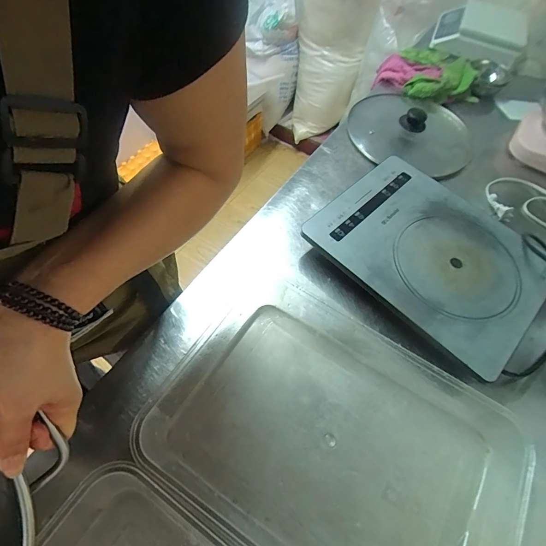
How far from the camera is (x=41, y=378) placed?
23.0 cm

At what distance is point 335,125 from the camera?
1725 mm

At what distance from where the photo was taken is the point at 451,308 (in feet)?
1.648

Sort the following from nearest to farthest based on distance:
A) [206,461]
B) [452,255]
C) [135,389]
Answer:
[206,461] → [135,389] → [452,255]

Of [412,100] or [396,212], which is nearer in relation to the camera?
[396,212]

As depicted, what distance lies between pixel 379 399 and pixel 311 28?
1703mm

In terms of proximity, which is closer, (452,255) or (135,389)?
(135,389)

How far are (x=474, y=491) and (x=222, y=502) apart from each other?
1.007 ft

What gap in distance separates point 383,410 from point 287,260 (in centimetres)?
27.4

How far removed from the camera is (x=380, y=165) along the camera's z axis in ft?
2.202

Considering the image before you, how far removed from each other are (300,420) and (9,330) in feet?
1.134

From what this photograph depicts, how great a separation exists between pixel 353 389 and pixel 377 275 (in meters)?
0.170

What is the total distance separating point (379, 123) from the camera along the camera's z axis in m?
0.838

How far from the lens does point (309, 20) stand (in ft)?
5.138

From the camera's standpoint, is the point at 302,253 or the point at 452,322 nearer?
the point at 452,322

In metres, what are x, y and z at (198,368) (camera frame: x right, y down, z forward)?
(-0.100, 0.129, 0.468)

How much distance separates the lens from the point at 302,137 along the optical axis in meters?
1.855

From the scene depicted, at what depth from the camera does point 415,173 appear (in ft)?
2.105

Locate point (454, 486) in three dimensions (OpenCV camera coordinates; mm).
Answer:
(223, 263, 425)

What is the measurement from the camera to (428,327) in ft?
1.585

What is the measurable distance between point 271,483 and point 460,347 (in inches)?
11.96

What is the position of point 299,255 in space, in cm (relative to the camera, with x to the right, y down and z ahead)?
(4.6, -3.0, 59.9)

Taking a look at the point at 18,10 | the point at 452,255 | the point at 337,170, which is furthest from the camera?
the point at 337,170
